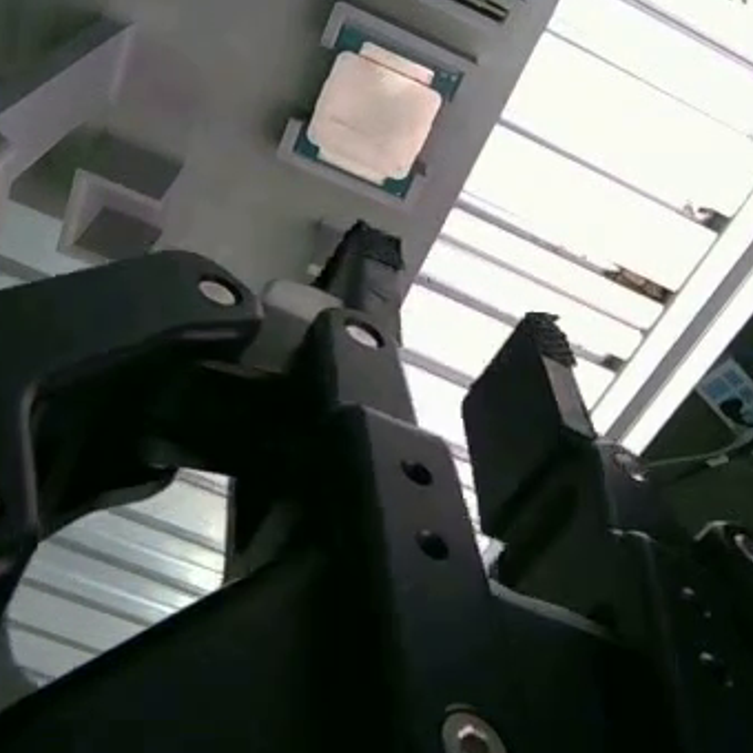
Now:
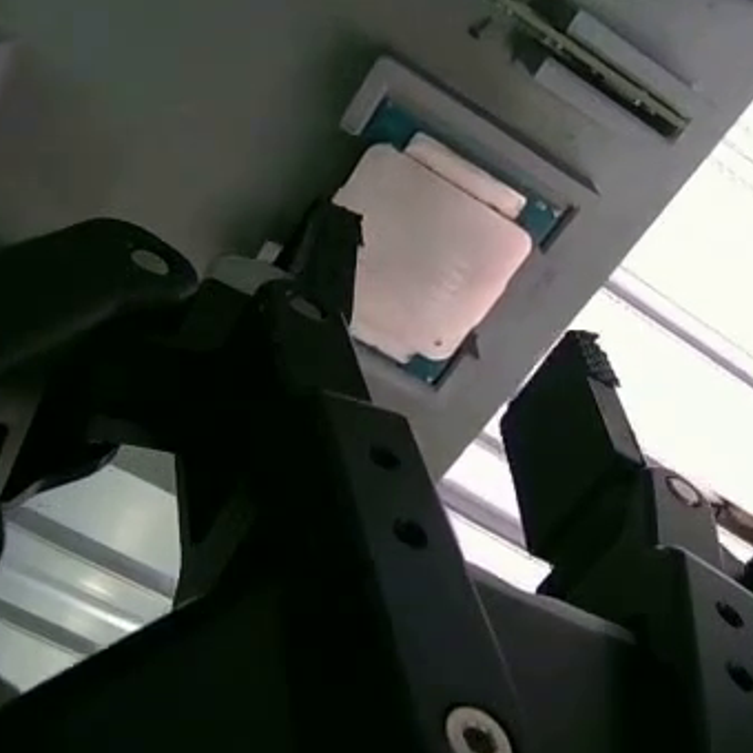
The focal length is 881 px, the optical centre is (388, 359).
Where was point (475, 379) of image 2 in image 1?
[426, 192]
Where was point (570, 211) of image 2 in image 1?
[461, 75]
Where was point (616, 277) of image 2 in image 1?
[504, 116]
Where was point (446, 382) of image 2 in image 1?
[408, 193]
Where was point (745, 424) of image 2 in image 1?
[612, 208]
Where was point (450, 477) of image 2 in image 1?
[424, 271]
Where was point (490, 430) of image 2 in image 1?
[448, 232]
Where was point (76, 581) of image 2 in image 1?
hidden
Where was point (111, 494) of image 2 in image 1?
hidden
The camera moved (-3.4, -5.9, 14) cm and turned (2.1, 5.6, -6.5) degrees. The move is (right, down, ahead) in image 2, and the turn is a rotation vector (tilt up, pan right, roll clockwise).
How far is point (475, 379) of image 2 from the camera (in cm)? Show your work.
Same point in image 1: (426, 192)
Lens distortion: small
Without the rotation = (426, 192) rotated by (-2.1, -5.6, 6.5) degrees = (357, 226)
Disparity in y = 226 - 379 = -153 px
Pixels from centre = 226 - 359 = -133 px
Depth = (focal length * move down - pixels from centre * move ahead) / disparity = (881 * (-5.9) - (-133) * 14) / (-153) = (-5197.9 - (-1862)) / (-153) = -3335.9 / (-153) = 21.8 cm
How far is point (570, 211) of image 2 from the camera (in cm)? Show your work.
Same point in image 1: (461, 75)
Lens distortion: small
Without the rotation = (461, 75) rotated by (-2.1, -5.6, 6.5) degrees = (404, 117)
Disparity in x = 404 - 570 = -166 px
Pixels from centre = 404 - 388 = 16 px
Depth = (focal length * move right - pixels from centre * move ahead) / disparity = (881 * (-3.4) - 16 * 14) / (-166) = (-2995.4 - 224) / (-166) = -3219.4 / (-166) = 19.4 cm
